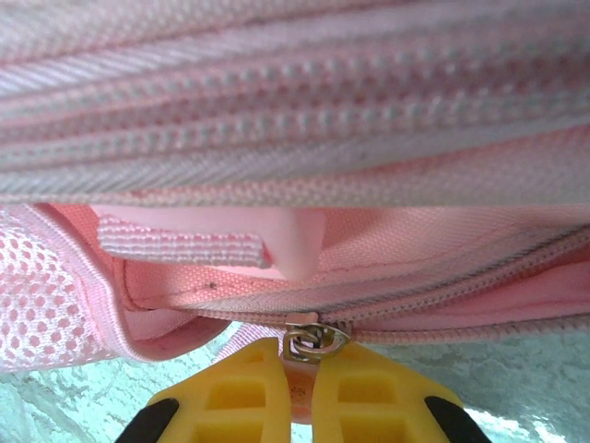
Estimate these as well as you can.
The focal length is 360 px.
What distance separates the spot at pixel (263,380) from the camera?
71 millimeters

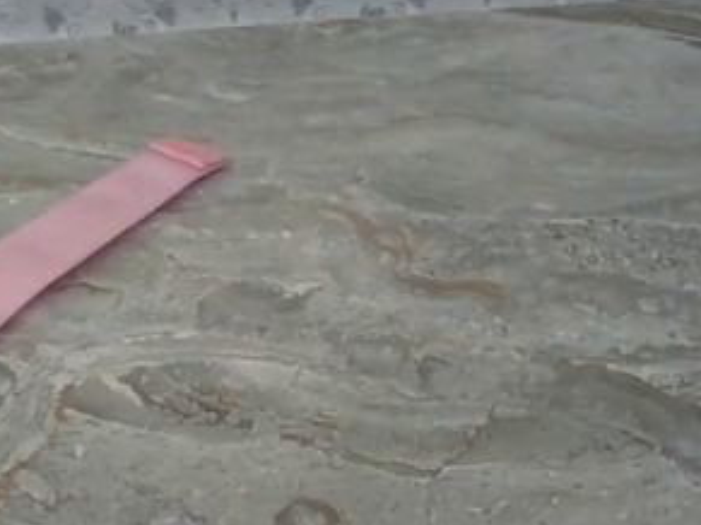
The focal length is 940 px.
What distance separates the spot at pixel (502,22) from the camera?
412 millimeters

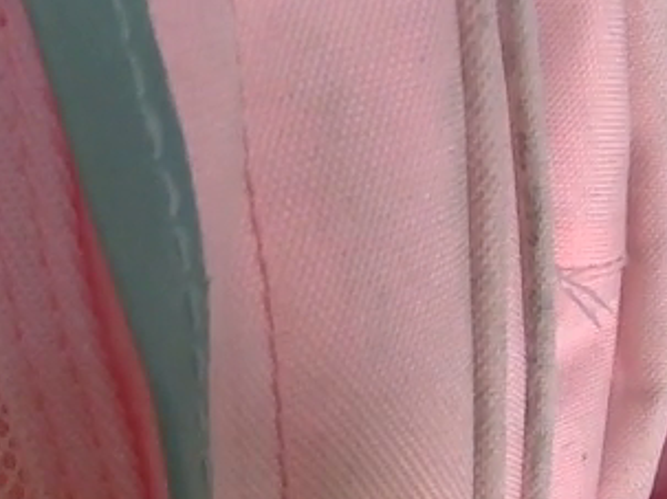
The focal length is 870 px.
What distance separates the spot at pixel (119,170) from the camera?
75 millimeters

